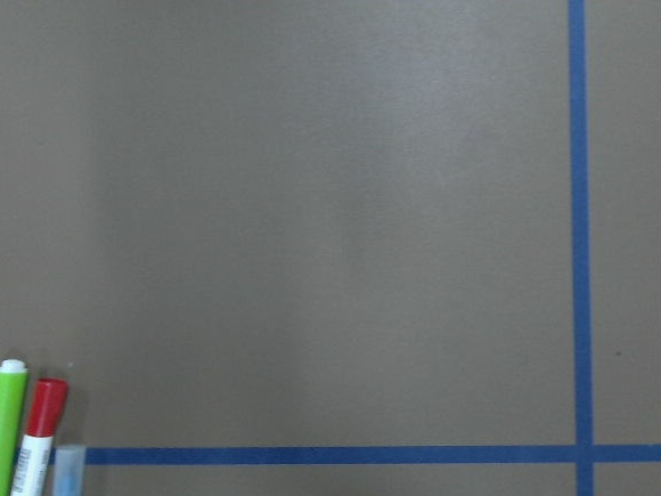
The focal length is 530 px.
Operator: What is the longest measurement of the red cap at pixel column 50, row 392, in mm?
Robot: It's about 33 mm long.
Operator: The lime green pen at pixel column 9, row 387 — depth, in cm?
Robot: The depth is 30.1 cm.
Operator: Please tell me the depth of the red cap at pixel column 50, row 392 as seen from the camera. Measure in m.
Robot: I'd estimate 0.300 m.
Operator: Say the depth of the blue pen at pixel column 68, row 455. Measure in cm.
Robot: The blue pen at pixel column 68, row 455 sits about 29.9 cm away.
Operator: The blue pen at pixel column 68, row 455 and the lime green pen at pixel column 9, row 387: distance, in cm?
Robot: approx 5.2 cm
